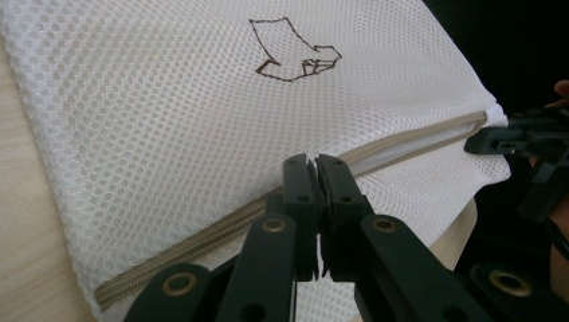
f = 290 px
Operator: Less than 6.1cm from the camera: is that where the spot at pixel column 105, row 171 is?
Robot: Nope
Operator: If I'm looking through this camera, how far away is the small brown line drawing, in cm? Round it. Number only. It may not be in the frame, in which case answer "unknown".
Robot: 20
